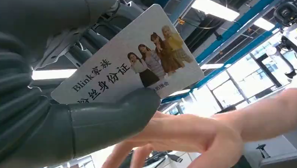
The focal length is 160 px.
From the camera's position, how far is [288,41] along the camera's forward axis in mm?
1348

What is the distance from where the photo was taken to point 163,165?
42.9 cm

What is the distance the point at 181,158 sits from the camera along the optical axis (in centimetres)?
46.0

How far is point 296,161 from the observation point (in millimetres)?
109

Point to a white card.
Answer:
(135, 65)
